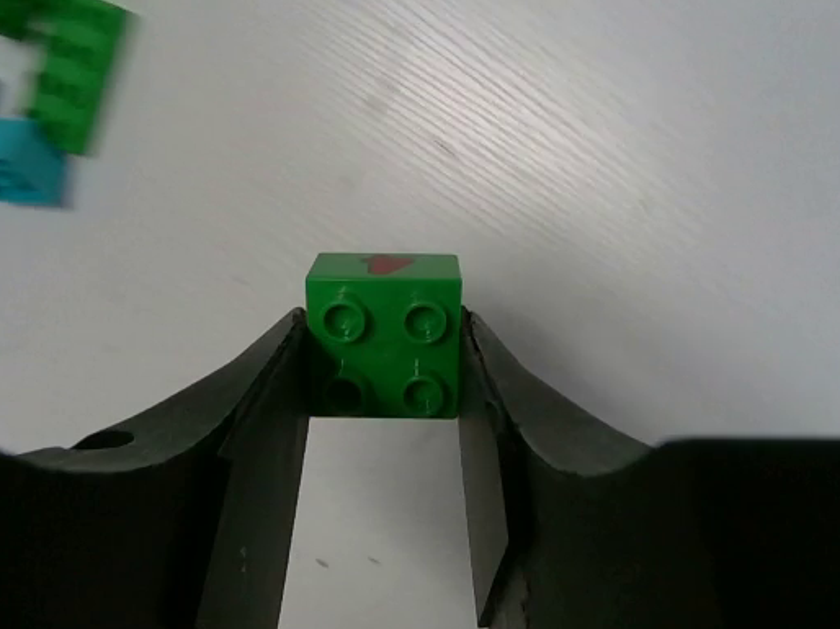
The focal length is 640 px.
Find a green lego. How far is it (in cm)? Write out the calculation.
Position in the image: (383, 309)
Opposite edges: (381, 415), (384, 255)
Size in the image = sqrt((384 - 381)**2 + (415 - 255)**2) = 160 px
True size ~ 3.3 cm
Depth = focal length * true size / size in the image = 640 * 3.3 / 160 = 13.2 cm
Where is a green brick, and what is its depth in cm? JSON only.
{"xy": [89, 25], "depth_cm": 26.0}
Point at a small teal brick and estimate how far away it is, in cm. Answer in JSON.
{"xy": [5, 156], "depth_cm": 24.4}
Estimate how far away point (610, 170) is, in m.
0.233
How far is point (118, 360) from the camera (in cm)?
27.6
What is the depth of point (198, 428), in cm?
8.0
